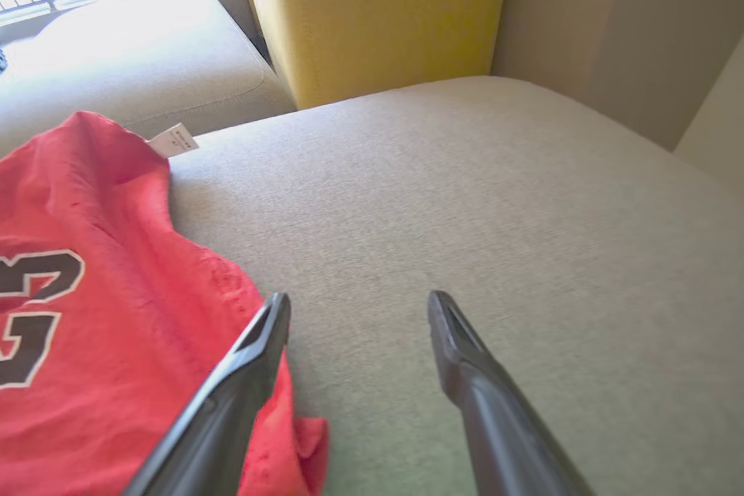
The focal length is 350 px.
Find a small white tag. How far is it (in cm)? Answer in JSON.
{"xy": [172, 140], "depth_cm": 27.7}
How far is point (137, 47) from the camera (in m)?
0.645
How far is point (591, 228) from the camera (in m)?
0.221
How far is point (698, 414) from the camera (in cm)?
14.6
